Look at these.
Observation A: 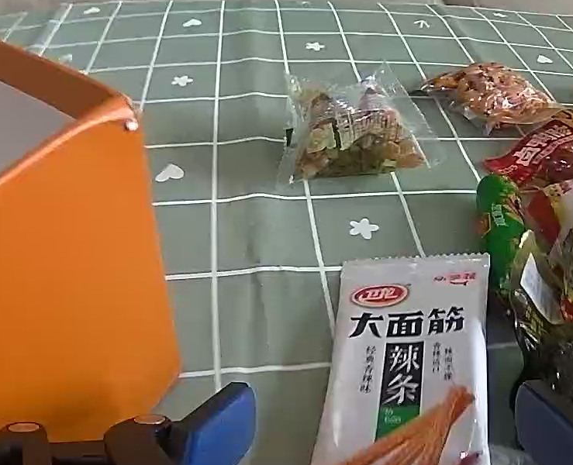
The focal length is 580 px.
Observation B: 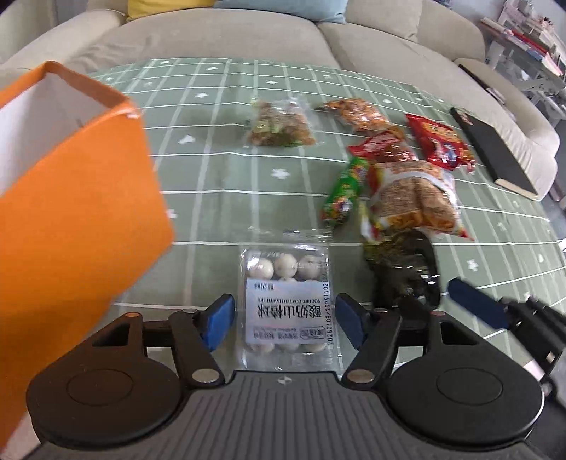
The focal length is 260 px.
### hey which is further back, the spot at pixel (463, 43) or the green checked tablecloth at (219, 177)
The spot at pixel (463, 43)

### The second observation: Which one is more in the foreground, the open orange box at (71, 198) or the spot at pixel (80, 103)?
The open orange box at (71, 198)

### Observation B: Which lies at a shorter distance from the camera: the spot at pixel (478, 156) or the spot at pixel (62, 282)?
The spot at pixel (62, 282)

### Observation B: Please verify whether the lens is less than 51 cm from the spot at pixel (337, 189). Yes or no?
Yes

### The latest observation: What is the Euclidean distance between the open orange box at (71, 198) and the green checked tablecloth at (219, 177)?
About 14.5 cm

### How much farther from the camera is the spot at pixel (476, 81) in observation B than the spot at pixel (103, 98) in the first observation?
51.8 cm

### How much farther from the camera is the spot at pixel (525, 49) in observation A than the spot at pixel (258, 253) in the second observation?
27.8 cm

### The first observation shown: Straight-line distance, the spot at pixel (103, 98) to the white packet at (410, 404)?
About 13.0 cm

